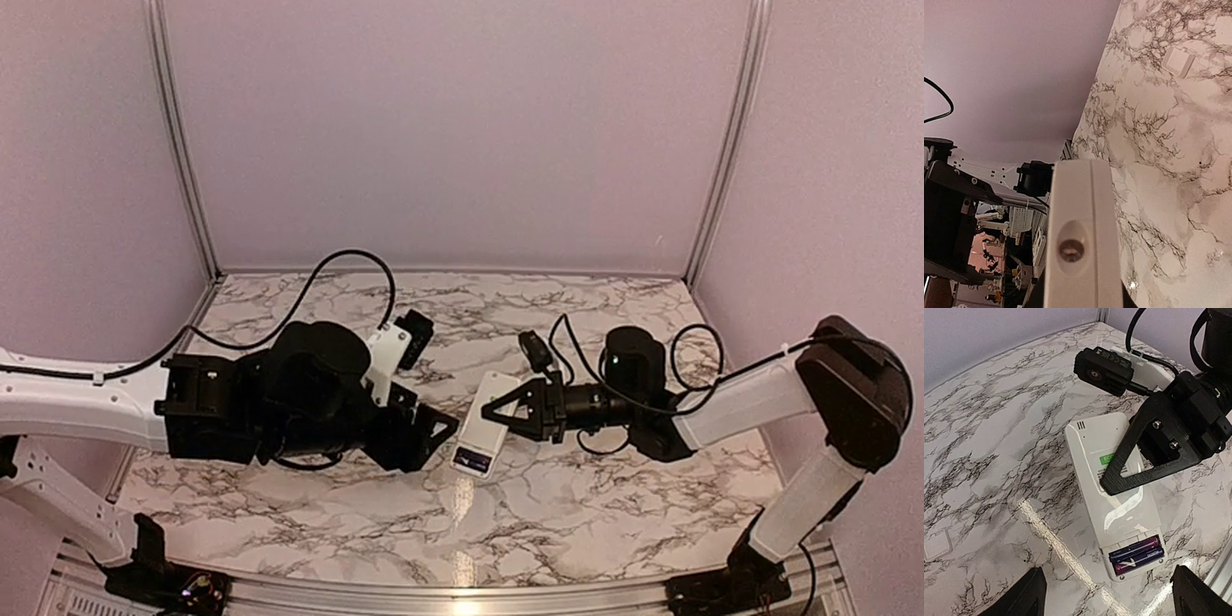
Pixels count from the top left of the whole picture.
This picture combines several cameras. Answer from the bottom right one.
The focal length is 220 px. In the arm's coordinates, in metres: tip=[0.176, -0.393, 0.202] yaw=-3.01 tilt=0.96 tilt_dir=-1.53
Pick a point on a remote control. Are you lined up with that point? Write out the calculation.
Remote control: at (1089, 452)
Spot straight below the gripper: (1092, 582)
Gap right in the picture ≈ -0.010 m
Gap up in the picture ≈ 0.093 m
Picture right, in the arm's axes = (cos(yaw), sin(yaw)) = (cos(-3.01), sin(-3.01)) = (-0.991, -0.131)
Picture up, in the arm's axes = (-sin(yaw), cos(yaw)) = (0.131, -0.991)
Move = gap right × picture right + gap up × picture up = -0.010 × (-0.991, -0.131) + 0.093 × (0.131, -0.991) = (0.022, -0.091) m
Target = tip + move = (0.176, -0.393) + (0.022, -0.091) = (0.198, -0.484) m
Length of the move = √(0.022² + (-0.091)²) = 0.094 m
Lined up (within 0.02 m)? 0.094 ≥ 0.02, so no
